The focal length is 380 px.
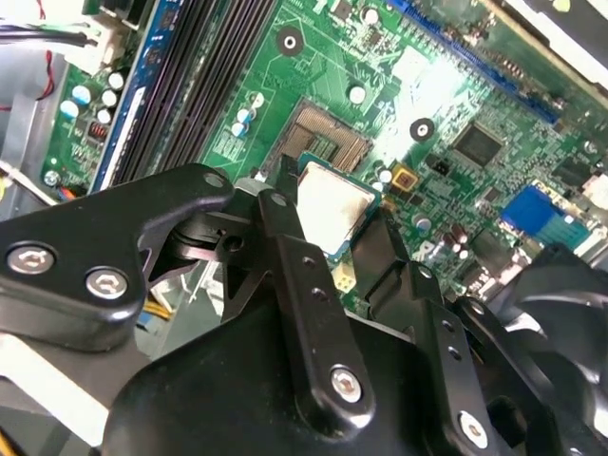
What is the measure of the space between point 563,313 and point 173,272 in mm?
150

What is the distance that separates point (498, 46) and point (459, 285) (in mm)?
151

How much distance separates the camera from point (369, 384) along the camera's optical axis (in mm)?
65

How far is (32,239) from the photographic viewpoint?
0.207ft

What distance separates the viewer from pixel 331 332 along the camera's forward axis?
72 millimetres

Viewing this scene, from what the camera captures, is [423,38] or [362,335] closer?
[362,335]

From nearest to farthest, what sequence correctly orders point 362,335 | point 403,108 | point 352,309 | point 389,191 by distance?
point 362,335 → point 403,108 → point 389,191 → point 352,309

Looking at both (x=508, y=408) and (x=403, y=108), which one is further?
(x=403, y=108)

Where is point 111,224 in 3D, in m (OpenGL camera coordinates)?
(-0.038, 0.000, -0.075)

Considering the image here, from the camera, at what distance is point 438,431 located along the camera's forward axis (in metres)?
0.067

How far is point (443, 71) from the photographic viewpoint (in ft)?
0.564

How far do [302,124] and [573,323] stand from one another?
0.465 ft

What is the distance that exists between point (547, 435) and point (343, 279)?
0.135 metres

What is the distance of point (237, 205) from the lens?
0.367 feet

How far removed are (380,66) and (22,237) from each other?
0.155 meters

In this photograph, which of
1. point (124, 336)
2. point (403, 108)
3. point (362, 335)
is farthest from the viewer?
point (403, 108)

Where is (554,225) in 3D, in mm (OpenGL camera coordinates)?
(121, 0, -179)

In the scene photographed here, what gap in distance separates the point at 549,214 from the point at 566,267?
0.041m

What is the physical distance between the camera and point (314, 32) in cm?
16.4

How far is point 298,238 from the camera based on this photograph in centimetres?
9.6

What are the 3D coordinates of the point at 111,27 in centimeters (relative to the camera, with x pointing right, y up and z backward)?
(-7.5, 7.8, -14.6)

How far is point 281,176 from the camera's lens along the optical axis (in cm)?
13.5
